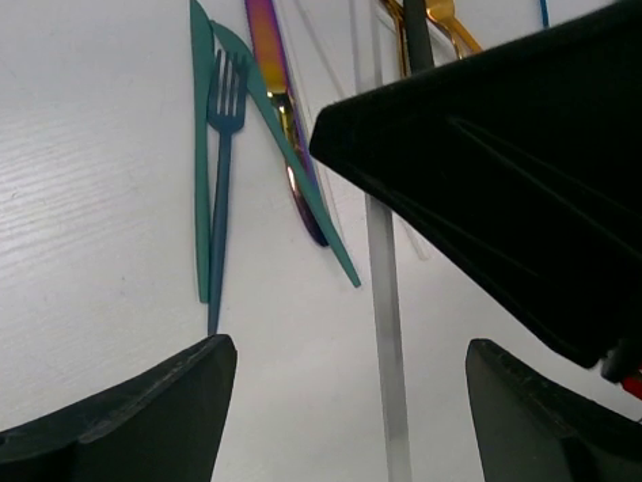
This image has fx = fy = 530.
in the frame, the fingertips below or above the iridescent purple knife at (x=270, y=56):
below
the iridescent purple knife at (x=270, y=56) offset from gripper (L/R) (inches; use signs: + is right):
-2.3
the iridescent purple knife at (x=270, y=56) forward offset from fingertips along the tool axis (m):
0.245
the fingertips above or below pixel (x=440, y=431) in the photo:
above
